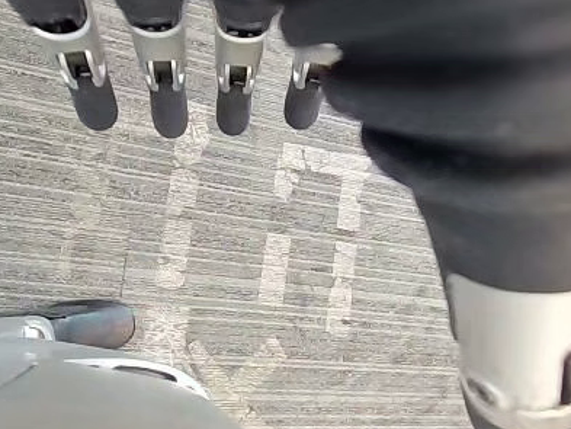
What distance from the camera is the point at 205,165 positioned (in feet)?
2.23

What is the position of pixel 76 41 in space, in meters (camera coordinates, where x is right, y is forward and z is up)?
(-0.060, 0.121, 0.049)

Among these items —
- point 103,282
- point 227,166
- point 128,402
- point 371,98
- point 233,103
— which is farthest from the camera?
point 227,166

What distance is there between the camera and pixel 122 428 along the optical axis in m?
0.11

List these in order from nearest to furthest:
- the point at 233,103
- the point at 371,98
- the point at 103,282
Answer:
the point at 371,98 → the point at 233,103 → the point at 103,282

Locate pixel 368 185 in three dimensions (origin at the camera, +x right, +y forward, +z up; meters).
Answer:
(0.144, 0.768, 0.053)

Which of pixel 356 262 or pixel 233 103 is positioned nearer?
pixel 233 103

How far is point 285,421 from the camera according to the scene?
68.6 centimetres

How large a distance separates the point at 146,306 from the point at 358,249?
1.158 ft

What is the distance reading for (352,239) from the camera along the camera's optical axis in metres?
0.75

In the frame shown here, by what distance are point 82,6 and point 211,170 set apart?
58.5 cm

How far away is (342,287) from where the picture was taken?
28.92 inches

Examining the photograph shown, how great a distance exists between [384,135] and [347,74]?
0.01m

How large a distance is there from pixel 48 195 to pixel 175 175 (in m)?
0.18

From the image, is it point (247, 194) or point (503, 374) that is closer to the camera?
point (503, 374)

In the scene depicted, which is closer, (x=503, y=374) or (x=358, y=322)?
(x=503, y=374)

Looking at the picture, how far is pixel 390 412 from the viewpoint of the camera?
0.74 m

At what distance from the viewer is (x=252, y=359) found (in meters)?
0.68

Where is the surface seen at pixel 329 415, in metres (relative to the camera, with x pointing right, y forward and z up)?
(0.068, 0.709, -0.314)

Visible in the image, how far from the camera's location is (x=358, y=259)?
0.75 m

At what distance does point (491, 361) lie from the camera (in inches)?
3.20

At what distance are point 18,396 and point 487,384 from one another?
0.384 feet

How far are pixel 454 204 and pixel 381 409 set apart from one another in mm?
756
